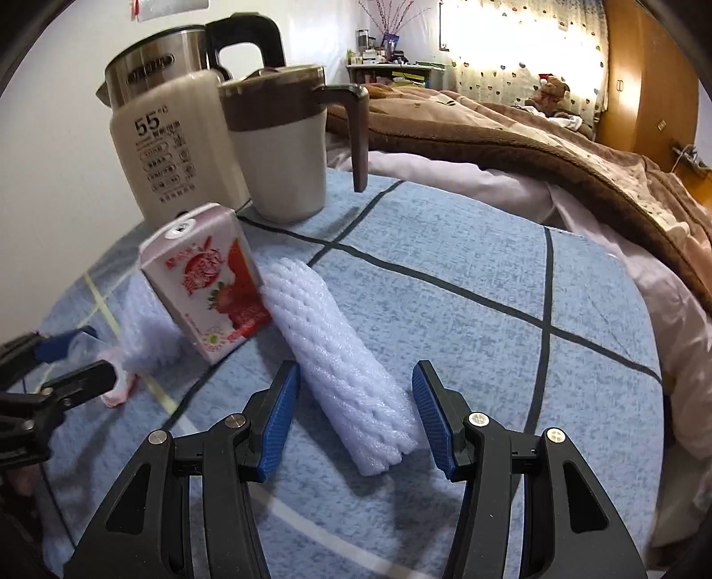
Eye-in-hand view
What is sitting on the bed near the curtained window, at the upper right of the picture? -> A brown teddy bear
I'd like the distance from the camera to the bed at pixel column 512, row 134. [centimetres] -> 33.5 cm
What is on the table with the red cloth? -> The cloth is blue, not red; it holds a carton, foam mesh, and jugs
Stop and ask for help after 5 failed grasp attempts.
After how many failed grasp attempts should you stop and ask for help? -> 5 attempts
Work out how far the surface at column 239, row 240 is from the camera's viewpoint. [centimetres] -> 11.6 cm
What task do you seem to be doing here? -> Grasping the white foam mesh item
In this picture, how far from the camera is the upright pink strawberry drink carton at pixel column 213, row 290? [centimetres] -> 11.7 cm
